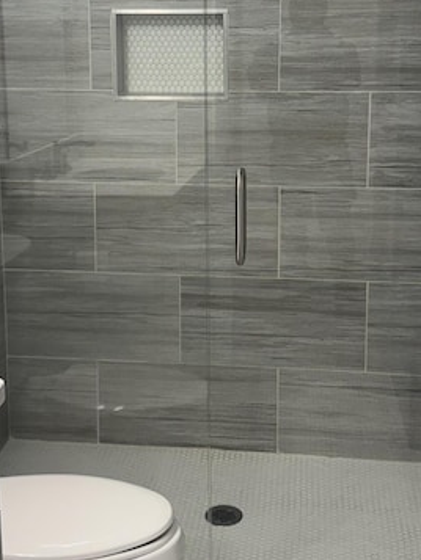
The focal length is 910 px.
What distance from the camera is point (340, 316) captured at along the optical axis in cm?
255

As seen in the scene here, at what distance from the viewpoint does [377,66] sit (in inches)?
91.7

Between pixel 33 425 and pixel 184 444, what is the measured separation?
1.38 feet

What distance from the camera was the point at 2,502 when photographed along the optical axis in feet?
6.60

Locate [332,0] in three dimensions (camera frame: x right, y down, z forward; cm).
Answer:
(31, -72, 228)

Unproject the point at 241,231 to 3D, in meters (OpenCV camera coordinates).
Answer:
(0.08, -0.13, 2.44)

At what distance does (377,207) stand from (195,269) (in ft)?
1.70

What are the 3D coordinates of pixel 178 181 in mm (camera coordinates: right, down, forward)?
(-85, -262, 2373)

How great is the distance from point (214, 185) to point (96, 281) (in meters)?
0.42

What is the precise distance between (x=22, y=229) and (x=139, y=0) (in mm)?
698

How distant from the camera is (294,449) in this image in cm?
264

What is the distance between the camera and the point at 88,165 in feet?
7.84

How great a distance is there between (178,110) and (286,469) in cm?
106

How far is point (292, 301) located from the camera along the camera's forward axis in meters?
2.55

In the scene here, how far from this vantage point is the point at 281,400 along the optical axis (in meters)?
2.61

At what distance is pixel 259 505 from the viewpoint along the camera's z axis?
2519 millimetres

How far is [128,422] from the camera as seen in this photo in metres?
2.55

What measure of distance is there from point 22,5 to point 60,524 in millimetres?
1277
